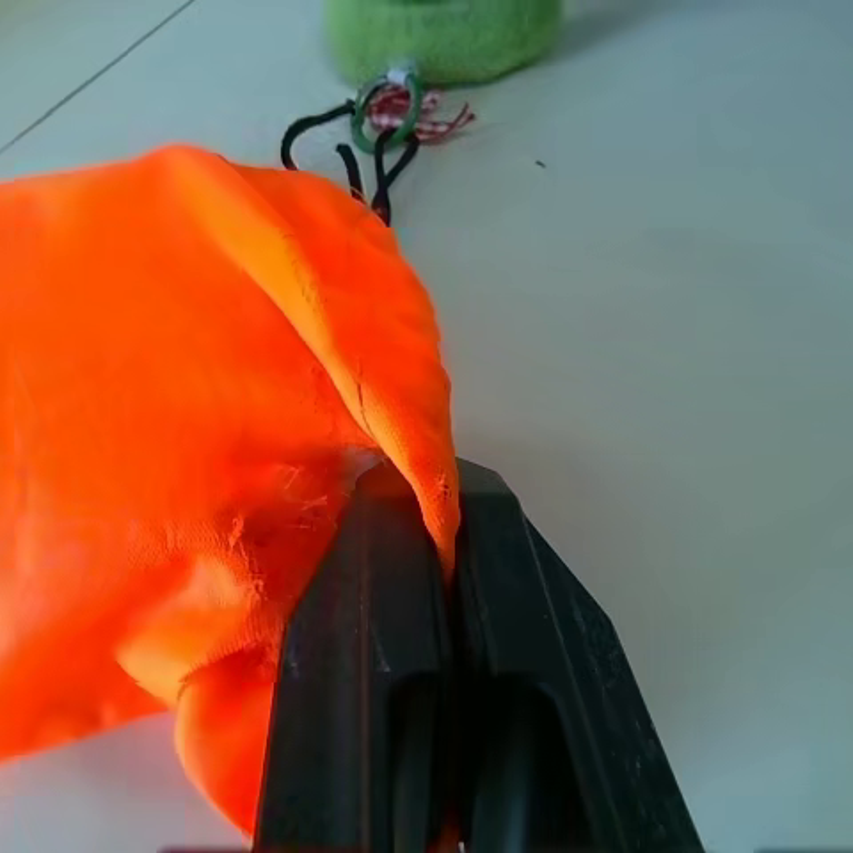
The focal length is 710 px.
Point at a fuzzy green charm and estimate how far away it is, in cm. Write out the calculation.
Location: (455, 39)
Edges: (331, 42), (553, 42)
Apparent size = 553 − 331 = 222 px
True size ≈ 6.7 cm
Depth = focal length × true size / apparent size = 710 × 6.7 / 222 = 21.4 cm
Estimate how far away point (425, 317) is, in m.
0.093
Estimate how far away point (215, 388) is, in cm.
9.8
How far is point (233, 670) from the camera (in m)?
0.094
